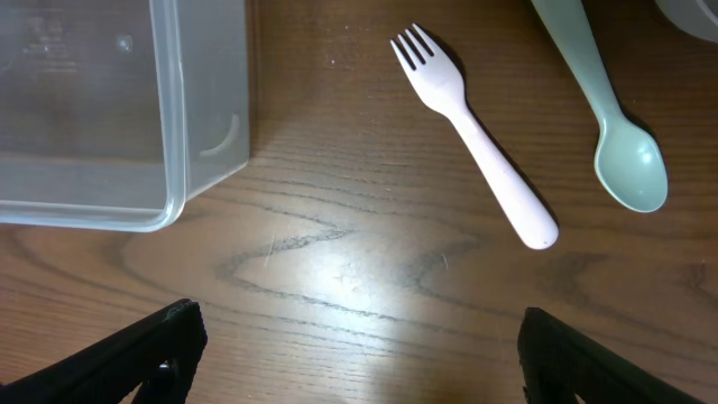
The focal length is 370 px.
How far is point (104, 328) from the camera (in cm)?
31.2
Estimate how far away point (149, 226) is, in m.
0.154
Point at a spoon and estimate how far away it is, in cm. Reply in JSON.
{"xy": [629, 166], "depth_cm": 20.5}
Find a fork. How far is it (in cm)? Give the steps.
Pixel: (430, 69)
Opposite edges: (405, 33), (548, 247)
Size in the image = √((548 − 405)² + (247 − 33)²) = 257 px
True size ≈ 15.8 cm
Distance = focal length × true size ÷ size in the image = 370 × 15.8 ÷ 257 = 22.7 cm
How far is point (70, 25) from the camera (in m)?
0.245
